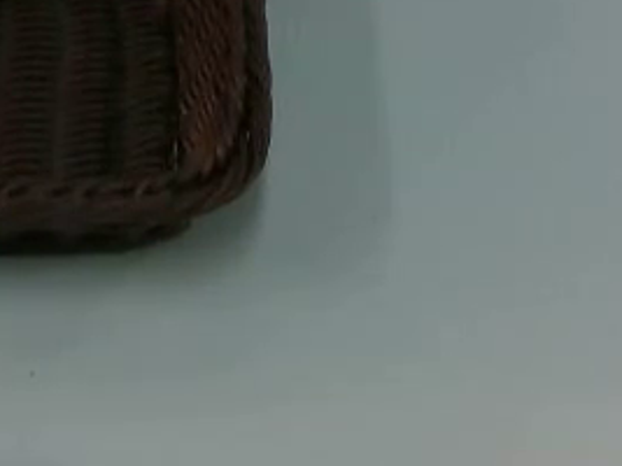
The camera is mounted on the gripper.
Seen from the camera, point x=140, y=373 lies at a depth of 19 inches.
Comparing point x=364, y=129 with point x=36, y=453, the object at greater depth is point x=364, y=129.
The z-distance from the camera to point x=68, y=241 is 19 inches.
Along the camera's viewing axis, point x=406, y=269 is 20 inches out.
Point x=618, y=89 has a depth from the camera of 23 inches.
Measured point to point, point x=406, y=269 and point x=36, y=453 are 6 inches apart.
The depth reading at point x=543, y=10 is 24 inches.
